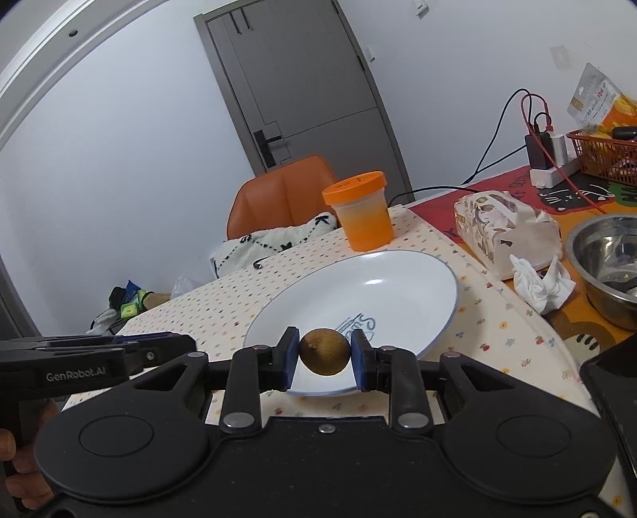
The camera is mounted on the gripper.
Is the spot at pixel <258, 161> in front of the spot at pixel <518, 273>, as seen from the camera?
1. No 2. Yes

1

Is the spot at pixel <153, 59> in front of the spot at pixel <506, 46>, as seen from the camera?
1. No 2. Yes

1

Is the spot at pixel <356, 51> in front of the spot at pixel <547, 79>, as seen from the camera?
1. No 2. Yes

1

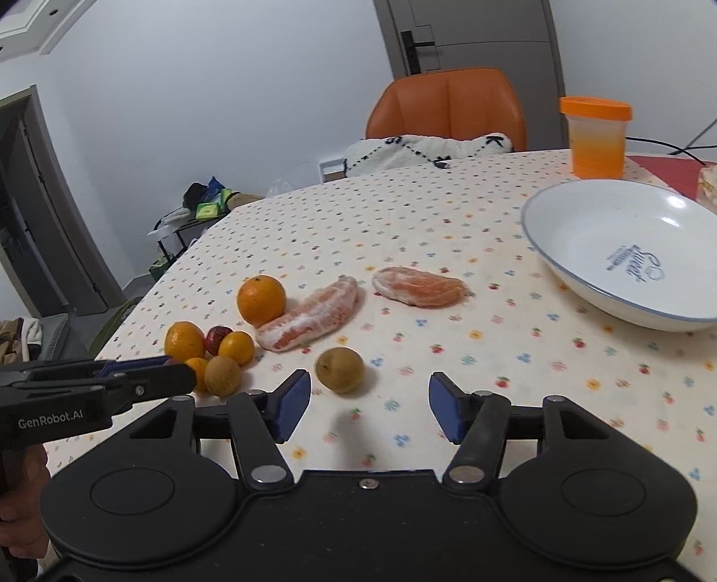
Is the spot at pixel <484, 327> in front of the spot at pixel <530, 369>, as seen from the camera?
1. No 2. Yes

1

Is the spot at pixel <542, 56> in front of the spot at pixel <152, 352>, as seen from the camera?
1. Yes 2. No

2

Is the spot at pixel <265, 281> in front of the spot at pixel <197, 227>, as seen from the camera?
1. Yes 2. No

1

